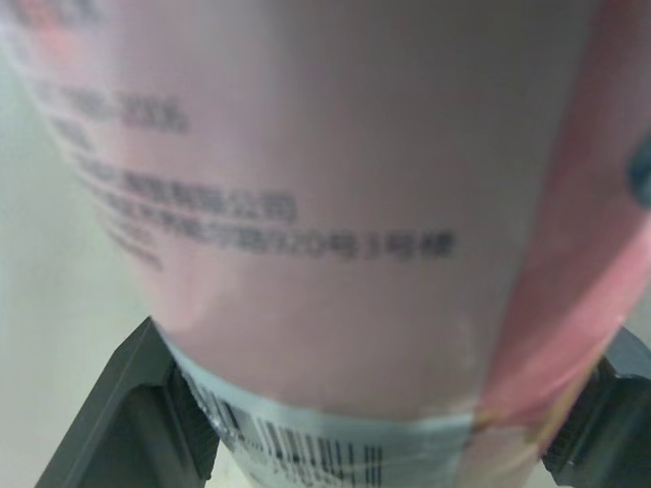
### Is point (252, 131) less than 2.9 inches from the camera?
Yes.

### Is point (570, 60) less than 3 inches from the camera?
Yes.

### Is point (116, 365) less than 2 inches from the camera?
No.

### Is point (597, 413) less than 1 inch from the camera?
No.

### Is point (175, 103) less than 0.93 inches from the camera?
No.

